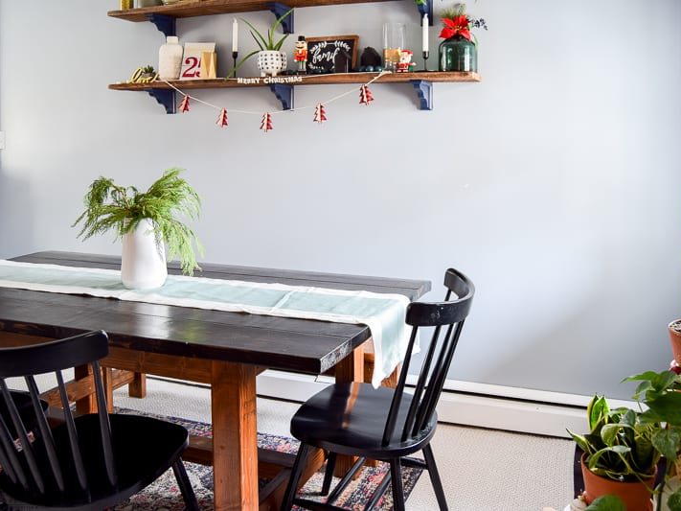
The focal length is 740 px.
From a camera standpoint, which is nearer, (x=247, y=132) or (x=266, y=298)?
(x=266, y=298)

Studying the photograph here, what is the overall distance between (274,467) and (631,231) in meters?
1.65

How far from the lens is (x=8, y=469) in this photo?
169 centimetres

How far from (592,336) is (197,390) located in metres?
1.82

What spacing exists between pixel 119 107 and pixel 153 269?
67.9 inches

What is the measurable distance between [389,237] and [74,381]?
144 cm

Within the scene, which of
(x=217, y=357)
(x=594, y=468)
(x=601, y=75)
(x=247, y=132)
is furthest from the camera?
(x=247, y=132)

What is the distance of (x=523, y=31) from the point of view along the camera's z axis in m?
2.98

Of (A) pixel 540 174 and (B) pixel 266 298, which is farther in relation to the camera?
(A) pixel 540 174

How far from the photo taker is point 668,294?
2.87m

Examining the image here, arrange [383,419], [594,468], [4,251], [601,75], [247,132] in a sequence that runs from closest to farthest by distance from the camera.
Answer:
1. [594,468]
2. [383,419]
3. [601,75]
4. [247,132]
5. [4,251]

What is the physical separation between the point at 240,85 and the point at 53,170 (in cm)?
129

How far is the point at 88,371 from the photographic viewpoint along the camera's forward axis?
2.99m

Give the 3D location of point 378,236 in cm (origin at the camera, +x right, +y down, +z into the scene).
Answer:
(17, -9, 330)

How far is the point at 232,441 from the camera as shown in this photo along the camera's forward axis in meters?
1.79

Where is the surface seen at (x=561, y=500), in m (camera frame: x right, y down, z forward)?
(0.74, 0.82, 2.48)

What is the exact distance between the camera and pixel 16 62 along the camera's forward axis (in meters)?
4.01

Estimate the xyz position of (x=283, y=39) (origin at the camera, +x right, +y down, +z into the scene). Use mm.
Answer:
(-253, -948, 3243)

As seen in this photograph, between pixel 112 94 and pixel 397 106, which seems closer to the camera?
pixel 397 106

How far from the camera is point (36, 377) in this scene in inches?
147

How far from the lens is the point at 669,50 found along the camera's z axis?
2761mm

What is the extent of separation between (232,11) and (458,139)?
1.22 meters

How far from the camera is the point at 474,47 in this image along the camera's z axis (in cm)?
298
